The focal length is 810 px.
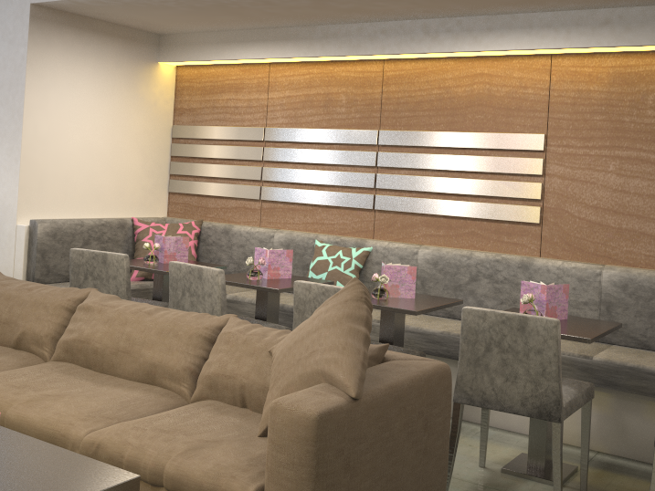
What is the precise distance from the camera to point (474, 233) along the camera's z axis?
4.71 meters

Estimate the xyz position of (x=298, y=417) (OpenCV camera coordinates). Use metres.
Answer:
(-0.08, 0.45, 2.18)

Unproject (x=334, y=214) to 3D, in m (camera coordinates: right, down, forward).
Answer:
(0.05, -0.20, 5.24)

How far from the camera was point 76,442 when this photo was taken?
2637mm

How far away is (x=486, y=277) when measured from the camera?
450 centimetres

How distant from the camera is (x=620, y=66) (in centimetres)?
421

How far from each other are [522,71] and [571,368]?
1688mm

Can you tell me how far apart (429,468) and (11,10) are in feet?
12.8

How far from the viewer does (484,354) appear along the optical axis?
123 inches

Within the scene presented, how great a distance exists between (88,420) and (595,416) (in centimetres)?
240

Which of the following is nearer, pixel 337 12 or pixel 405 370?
pixel 405 370

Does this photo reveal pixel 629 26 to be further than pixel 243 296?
No

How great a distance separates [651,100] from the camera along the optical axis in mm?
4132

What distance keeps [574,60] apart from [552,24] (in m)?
0.26

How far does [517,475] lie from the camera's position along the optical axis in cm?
354

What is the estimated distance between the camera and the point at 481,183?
466 cm

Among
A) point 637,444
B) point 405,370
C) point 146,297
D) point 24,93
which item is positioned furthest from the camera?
point 146,297

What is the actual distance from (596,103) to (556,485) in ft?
7.07

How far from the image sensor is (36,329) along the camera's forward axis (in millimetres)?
3504

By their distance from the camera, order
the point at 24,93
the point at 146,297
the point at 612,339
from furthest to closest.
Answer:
the point at 146,297 > the point at 24,93 > the point at 612,339

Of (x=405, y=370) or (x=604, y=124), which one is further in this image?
(x=604, y=124)

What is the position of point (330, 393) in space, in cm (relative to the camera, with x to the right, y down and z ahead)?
(1, 41, 231)

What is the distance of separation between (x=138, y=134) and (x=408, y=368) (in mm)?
3659
